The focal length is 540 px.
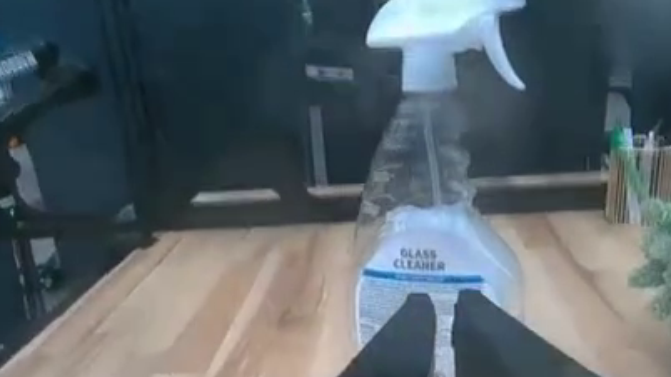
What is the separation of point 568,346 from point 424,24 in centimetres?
29.5

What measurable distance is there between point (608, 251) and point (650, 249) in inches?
9.83

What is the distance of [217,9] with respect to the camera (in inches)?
30.01

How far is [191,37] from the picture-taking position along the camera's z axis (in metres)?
0.77

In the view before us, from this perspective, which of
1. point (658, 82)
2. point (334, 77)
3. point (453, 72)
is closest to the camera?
point (453, 72)

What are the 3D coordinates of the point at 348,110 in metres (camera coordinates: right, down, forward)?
(0.014, -0.078, 0.555)

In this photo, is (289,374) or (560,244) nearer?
(289,374)

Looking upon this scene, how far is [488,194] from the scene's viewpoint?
0.78m

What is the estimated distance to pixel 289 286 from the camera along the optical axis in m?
0.59

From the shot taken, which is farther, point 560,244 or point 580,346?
point 560,244

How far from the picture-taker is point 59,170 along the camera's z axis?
856mm

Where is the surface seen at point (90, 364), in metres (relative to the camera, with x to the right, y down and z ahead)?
(-0.209, 0.152, 0.477)

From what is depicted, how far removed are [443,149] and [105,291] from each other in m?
0.46

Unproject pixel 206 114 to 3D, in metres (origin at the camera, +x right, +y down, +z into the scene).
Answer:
(-0.183, -0.106, 0.806)

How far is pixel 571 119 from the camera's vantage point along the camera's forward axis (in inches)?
29.11

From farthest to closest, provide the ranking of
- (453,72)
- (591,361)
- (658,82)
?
(658,82)
(591,361)
(453,72)

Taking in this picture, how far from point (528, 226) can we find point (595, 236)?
0.09m

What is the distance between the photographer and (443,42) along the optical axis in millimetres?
288

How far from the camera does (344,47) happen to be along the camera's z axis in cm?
54.1

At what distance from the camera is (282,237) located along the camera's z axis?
28.98 inches

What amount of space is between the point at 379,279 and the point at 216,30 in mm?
549

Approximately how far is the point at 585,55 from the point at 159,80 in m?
0.59
